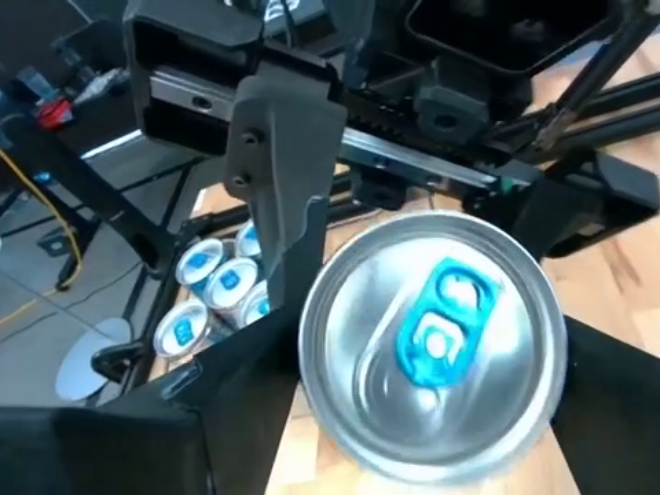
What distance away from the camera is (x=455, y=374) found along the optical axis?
8.2cm

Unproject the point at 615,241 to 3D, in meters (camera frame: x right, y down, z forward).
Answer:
(0.261, -0.006, 0.387)

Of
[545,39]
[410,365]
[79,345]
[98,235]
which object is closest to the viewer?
[410,365]

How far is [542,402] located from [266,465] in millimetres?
53

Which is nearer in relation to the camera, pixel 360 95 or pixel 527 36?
pixel 527 36

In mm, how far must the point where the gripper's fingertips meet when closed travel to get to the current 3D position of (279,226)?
41

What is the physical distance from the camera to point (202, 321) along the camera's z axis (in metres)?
0.355

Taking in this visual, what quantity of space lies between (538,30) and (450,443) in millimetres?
107

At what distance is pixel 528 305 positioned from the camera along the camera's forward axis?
0.270ft

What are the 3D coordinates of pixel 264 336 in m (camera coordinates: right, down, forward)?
(-0.012, 0.017, 0.087)

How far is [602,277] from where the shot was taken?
1.220 feet

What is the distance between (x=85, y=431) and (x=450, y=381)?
61 mm

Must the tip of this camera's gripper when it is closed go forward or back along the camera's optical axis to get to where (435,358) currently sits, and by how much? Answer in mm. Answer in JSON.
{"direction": "back", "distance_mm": 26}

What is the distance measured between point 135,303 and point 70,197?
1010 millimetres

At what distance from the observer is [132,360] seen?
0.544 m

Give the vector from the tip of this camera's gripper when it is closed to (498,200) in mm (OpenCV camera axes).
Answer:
(40, -37, 42)

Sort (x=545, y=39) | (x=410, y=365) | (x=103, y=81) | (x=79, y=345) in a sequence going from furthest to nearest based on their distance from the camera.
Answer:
(x=79, y=345), (x=103, y=81), (x=545, y=39), (x=410, y=365)

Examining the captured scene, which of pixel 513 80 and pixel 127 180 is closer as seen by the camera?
pixel 513 80

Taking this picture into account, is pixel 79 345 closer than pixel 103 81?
No

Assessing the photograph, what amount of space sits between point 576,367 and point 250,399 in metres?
0.059

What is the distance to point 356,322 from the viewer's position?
86 mm

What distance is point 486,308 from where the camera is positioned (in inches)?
3.25

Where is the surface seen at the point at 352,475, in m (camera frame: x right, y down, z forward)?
(0.019, 0.188, 0.364)

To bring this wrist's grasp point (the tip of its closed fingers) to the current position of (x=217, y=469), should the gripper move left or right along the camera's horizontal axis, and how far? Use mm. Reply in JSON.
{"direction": "left", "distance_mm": 34}

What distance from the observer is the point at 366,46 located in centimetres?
13.3

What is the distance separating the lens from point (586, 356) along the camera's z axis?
0.076 metres

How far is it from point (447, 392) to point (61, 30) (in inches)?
131.99
